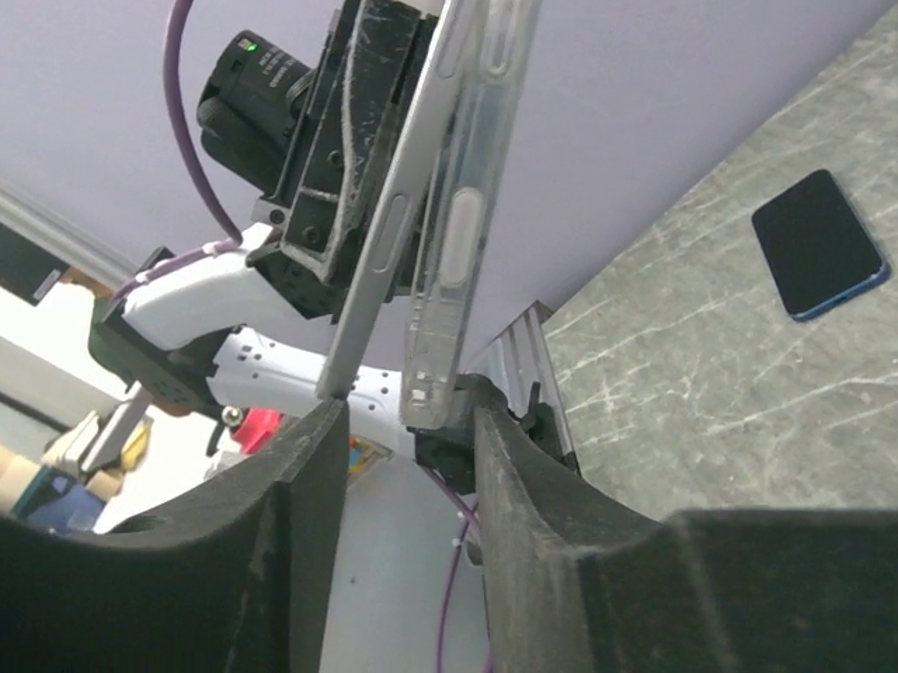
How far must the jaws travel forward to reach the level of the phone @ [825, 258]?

0.259 m

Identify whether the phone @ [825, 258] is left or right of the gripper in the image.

right

